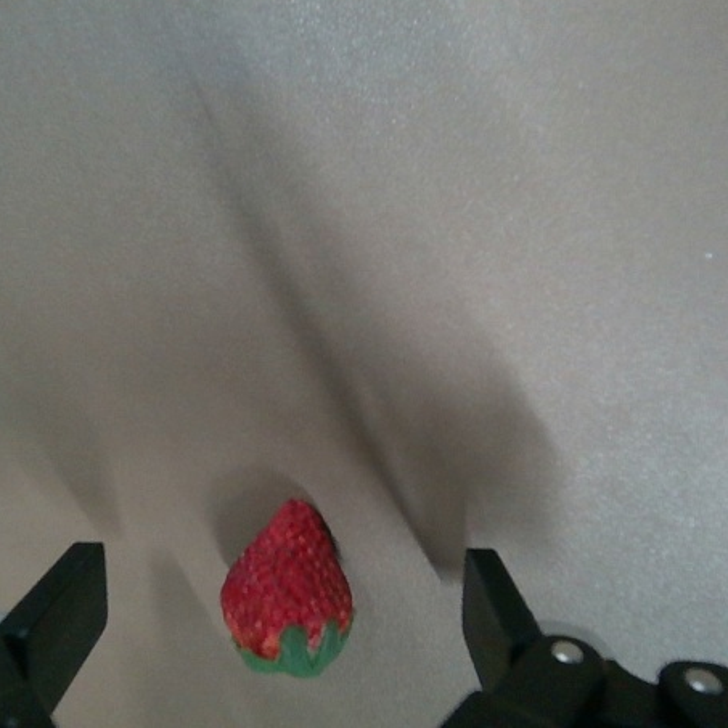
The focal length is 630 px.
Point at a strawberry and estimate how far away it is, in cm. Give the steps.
Position in the image: (285, 595)
Opposite edges: (262, 530), (312, 676)
Size in the image = √((312 - 262)² + (676 - 530)²) = 154 px
Actual size ≈ 3.6 cm
Depth = focal length × actual size / size in the image = 630 × 3.6 / 154 = 14.7 cm
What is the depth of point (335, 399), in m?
0.154
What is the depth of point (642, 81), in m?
0.132
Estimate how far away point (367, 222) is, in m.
0.147
